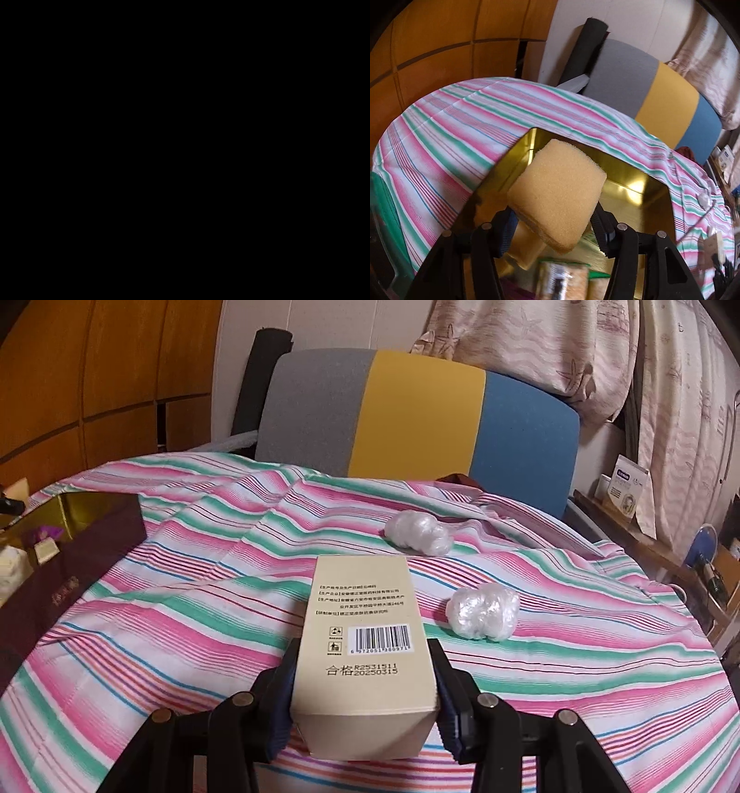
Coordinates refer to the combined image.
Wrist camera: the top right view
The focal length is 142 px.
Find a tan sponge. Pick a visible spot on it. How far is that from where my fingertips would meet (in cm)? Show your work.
Where the fingertips would meet: at (553, 198), depth ≈ 13.1 cm
Tan sponge: at (557, 195), depth ≈ 8.8 cm
Ahead = object depth − fingertip depth = 8.8 − 13.1 = -4.3 cm
Right of the fingertips ≈ 0.3 cm
Down from the fingertips ≈ -1.3 cm
Straight-line distance = √(ahead² + right² + down²) = √((-4.3)² + 0.3² + (-1.3)²) = 4.5 cm
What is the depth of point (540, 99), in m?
0.38
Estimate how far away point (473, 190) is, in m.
0.18
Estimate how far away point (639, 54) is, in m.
0.57
